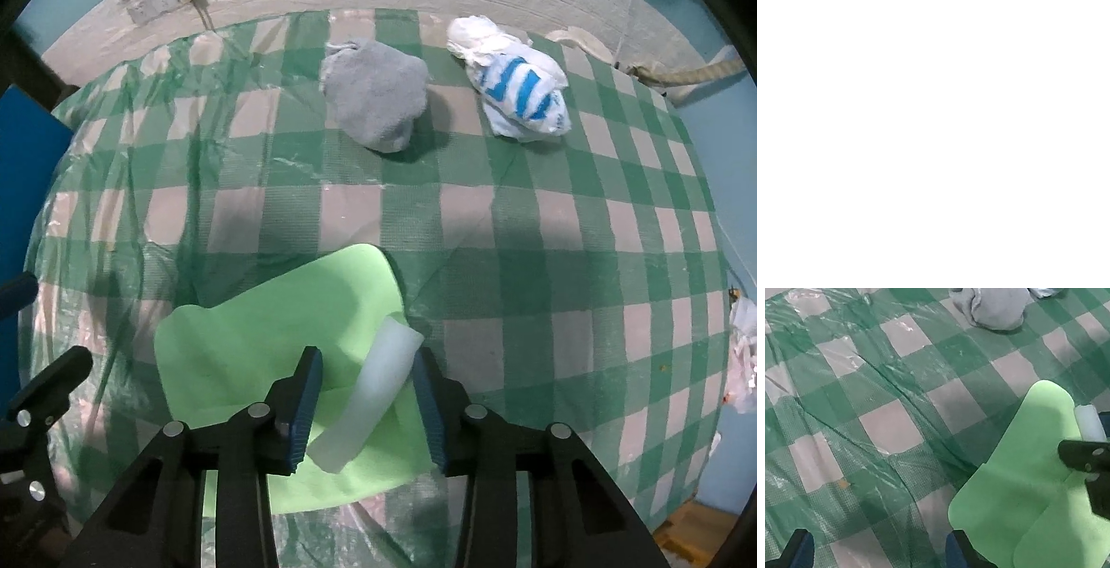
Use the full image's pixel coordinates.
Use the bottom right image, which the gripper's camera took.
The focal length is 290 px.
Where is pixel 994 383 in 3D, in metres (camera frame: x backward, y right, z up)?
(-0.209, 0.042, 0.033)

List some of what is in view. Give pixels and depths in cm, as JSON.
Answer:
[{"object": "strip", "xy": [1088, 421], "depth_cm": 18.0}, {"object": "green sheet", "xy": [1020, 501], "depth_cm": 17.3}]

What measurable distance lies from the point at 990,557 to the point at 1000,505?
0.105 feet

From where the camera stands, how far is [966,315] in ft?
0.717

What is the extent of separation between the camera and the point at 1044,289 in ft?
0.776

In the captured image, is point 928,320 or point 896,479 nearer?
point 896,479

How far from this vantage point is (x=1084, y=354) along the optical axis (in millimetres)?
231

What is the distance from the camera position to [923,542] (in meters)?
0.157

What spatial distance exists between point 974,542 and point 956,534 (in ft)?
0.201

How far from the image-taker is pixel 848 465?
0.169 m

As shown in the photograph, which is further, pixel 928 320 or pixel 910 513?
pixel 928 320

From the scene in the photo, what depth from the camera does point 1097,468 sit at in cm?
13.2

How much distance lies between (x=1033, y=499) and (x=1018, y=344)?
0.123 m

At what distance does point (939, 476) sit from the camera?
0.577 feet

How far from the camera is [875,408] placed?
0.618ft

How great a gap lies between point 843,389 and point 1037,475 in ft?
0.471

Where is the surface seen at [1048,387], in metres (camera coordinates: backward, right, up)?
(-0.211, 0.087, 0.033)

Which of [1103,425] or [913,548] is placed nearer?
[913,548]
